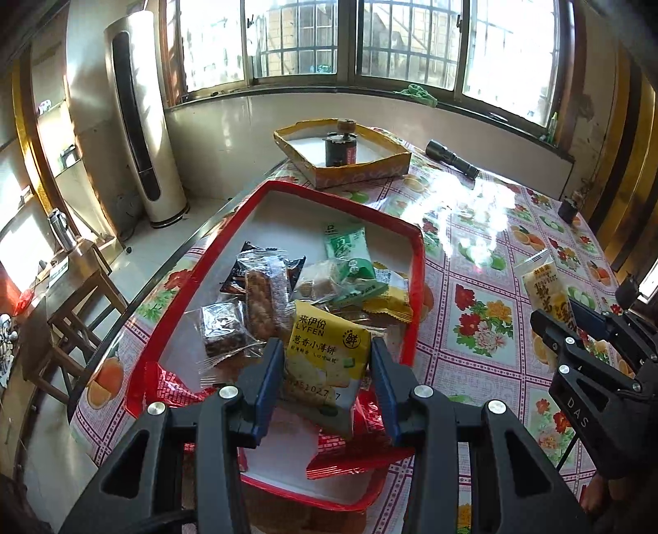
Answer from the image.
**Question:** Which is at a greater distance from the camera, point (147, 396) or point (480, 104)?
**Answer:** Point (480, 104).

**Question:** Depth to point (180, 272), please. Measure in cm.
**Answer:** About 25.6 cm.

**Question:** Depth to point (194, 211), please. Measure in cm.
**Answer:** About 176.2 cm.

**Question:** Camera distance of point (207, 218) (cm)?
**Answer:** About 169.6 cm.

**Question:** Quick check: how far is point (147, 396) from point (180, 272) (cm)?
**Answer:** About 15.8 cm.

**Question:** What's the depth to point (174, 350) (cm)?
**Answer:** About 18.4 cm.

